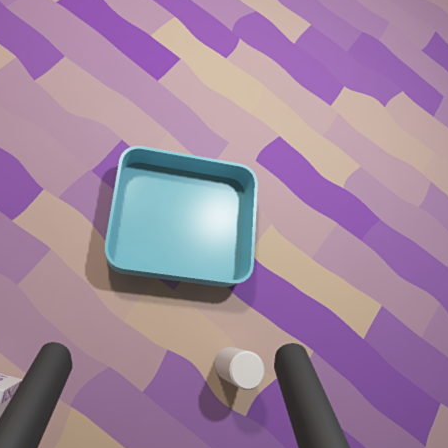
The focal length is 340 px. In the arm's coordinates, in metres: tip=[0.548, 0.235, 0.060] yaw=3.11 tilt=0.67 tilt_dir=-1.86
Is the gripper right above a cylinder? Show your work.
Cylinder: pixel (240, 367)
Going straight down, the gripper lands at: (148, 341)
Error right in the image ~ 0.067 m
Error up in the image ~ -0.016 m
Image right, in the arm's axes = (cos(yaw), sin(yaw)) = (cos(3.11), sin(3.11)) = (-1.000, 0.032)
Image up, in the arm's axes = (-sin(yaw), cos(yaw)) = (-0.032, -1.000)
Move = error right * image right + error up * image up = 0.067 * (-1.000, 0.032) + (-0.016) * (-0.032, -1.000) = (-0.066, 0.018) m
New position = tip + move = (0.548, 0.235) + (-0.066, 0.018) = (0.482, 0.253) m
Distance to move = sqrt((-0.066)**2 + 0.018**2) = 0.068 m
Lined up (within 0.02 m)? 0.068 >= 0.02, so no
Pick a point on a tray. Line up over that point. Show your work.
Tray: pixel (182, 218)
Going straight down, the gripper lands at: (148, 341)
Error right in the image ~ 0.028 m
Error up in the image ~ 0.112 m
Image right, in the arm's axes = (cos(yaw), sin(yaw)) = (cos(3.11), sin(3.11)) = (-1.000, 0.032)
Image up, in the arm's axes = (-sin(yaw), cos(yaw)) = (-0.032, -1.000)
Move = error right * image right + error up * image up = 0.028 * (-1.000, 0.032) + 0.112 * (-0.032, -1.000) = (-0.032, -0.111) m
New position = tip + move = (0.548, 0.235) + (-0.032, -0.111) = (0.516, 0.124) m
Distance to move = sqrt((-0.032)**2 + (-0.111)**2) = 0.116 m
Lined up to begin with (within 0.02 m)? 0.116 >= 0.02, so no
